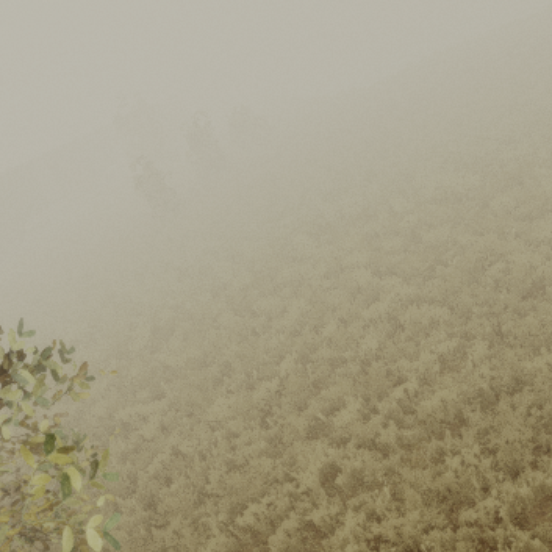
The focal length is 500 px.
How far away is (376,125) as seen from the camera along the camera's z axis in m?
27.1

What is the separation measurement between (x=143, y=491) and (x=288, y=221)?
11.7 m

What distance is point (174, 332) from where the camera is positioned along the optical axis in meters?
14.3

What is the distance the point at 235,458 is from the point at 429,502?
355 centimetres

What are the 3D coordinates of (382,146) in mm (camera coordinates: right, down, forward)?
(4790, -5729, 23003)

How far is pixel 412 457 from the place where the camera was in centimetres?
718

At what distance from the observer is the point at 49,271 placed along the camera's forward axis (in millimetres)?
26402

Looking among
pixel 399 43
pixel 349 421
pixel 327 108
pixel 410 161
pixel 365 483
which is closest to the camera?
pixel 365 483

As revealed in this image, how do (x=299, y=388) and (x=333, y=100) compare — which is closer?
(x=299, y=388)

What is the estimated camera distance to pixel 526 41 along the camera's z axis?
30.0m

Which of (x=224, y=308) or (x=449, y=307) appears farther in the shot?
(x=224, y=308)

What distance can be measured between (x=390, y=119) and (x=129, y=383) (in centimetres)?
1965

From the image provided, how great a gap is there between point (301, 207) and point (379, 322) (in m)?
10.6

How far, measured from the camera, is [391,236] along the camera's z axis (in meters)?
14.0

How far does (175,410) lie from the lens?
35.7 ft

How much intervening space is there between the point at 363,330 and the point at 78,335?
10.3 metres

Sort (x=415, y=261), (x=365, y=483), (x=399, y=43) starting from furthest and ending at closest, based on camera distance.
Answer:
(x=399, y=43), (x=415, y=261), (x=365, y=483)

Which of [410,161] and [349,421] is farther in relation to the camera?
[410,161]
